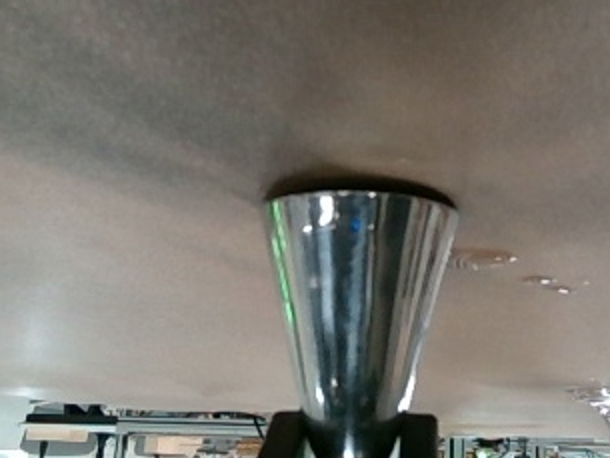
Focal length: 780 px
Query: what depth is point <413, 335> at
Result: about 15.0cm
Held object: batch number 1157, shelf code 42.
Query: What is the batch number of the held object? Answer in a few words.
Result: Batch number 1157
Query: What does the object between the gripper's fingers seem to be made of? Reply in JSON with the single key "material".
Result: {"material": "metal"}
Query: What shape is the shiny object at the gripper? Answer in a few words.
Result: A tapered cone shape
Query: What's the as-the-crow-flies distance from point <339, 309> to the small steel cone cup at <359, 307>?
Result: about 0.4cm
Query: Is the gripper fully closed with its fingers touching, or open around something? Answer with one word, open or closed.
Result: open
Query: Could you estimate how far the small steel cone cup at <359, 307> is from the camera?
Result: about 14.4cm
